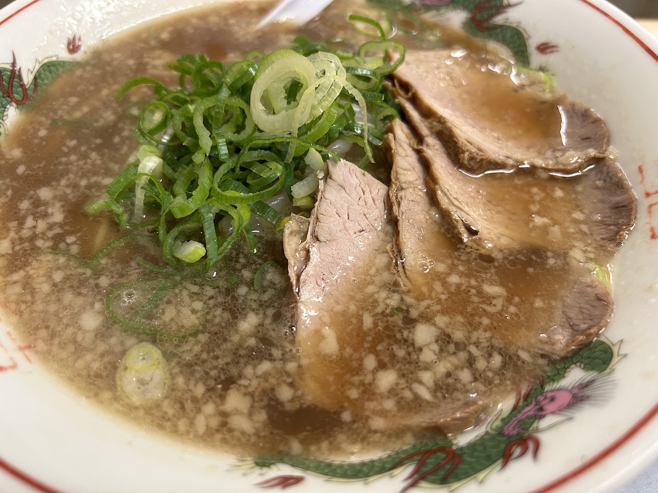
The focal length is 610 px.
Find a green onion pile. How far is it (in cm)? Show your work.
Pixel: (245, 142)
Endpoints: (116, 218), (403, 47)
Size in the image = √((403 - 116)² + (218 - 47)²) = 334 px
Physical size ≈ 9.0 cm
Depth = focal length × physical size / size in the image = 610 × 9.0 / 334 = 16.4 cm
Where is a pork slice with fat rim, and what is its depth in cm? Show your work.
Pixel: (497, 113)
Endpoints: (392, 73), (606, 154)
Size in the image = √((606 - 392)² + (154 - 73)²) = 229 px
Physical size ≈ 7.0 cm
Depth = focal length × physical size / size in the image = 610 × 7.0 / 229 = 18.6 cm
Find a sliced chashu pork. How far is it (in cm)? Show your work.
Pixel: (369, 317)
Endpoints: (329, 164), (414, 426)
Size in the image = √((414 - 329)² + (426 - 164)²) = 275 px
Physical size ≈ 6.7 cm
Depth = focal length × physical size / size in the image = 610 × 6.7 / 275 = 14.9 cm
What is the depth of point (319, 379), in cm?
14.1
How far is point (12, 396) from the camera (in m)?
0.131
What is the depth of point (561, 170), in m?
0.171
